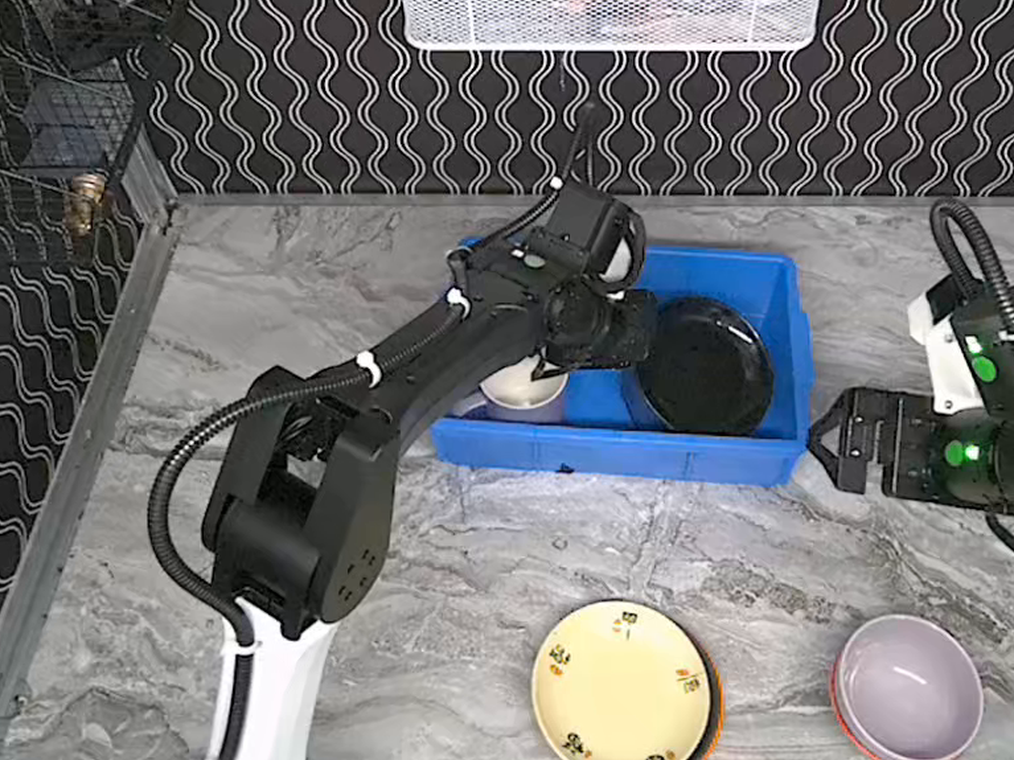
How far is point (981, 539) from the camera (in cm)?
94.6
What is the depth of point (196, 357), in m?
1.08
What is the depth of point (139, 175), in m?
1.21
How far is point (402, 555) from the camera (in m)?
0.93
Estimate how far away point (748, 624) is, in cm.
89.7
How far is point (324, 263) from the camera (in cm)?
116.7
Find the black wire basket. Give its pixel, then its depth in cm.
(13, 139), 95.2 cm
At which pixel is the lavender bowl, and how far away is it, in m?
(907, 691), 0.831 m
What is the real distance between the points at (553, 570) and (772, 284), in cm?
37.8
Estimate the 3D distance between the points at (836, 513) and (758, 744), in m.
0.24
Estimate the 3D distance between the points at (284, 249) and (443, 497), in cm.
39.3
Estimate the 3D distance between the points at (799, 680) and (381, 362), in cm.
51.6
